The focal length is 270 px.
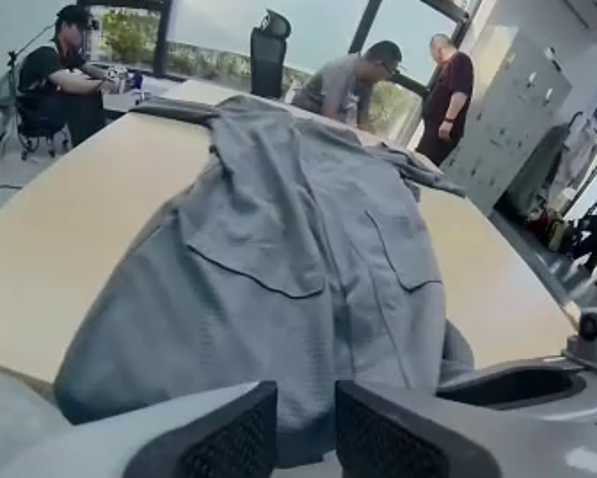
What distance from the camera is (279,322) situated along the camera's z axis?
0.729 ft

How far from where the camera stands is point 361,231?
0.367 meters

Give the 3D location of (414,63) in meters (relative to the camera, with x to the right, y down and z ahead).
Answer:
(1.096, -1.686, 2.190)

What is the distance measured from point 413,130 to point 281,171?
267.5cm

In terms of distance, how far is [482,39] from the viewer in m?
1.710

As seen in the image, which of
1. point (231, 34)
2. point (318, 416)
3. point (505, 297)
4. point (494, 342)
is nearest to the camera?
point (318, 416)

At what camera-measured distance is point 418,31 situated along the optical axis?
1.994 metres

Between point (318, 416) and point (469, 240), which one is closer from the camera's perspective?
point (318, 416)

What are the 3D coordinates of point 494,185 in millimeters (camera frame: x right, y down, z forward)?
(1857, -524, 2194)

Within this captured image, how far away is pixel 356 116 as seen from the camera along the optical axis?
5.845 ft

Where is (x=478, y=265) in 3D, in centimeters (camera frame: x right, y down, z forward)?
(34.8, 4.9, 45.8)

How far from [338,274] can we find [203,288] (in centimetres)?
13.8

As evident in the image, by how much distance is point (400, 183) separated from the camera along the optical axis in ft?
1.877

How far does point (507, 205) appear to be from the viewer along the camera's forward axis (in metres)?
2.689

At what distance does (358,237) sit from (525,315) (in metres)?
0.354

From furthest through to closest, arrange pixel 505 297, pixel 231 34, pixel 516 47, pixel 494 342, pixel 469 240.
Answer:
pixel 231 34 > pixel 516 47 > pixel 469 240 > pixel 505 297 > pixel 494 342

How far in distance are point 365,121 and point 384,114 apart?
3.319ft

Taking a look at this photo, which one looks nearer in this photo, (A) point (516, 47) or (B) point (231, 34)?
(A) point (516, 47)

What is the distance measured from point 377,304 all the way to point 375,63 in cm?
157.2

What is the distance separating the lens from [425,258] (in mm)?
354

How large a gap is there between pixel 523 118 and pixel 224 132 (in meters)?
2.551

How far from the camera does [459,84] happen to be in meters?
1.557

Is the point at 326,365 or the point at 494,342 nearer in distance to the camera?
the point at 326,365
